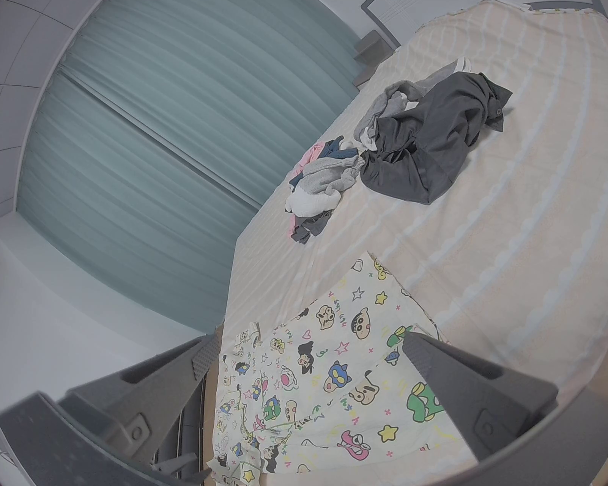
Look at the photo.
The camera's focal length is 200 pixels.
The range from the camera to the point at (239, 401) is 0.4 metres.
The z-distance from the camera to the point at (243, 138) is 1.3 metres.
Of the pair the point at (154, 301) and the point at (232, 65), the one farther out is the point at (154, 301).
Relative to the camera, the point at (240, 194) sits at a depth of 1.5 metres.
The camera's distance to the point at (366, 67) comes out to 1.3 metres.
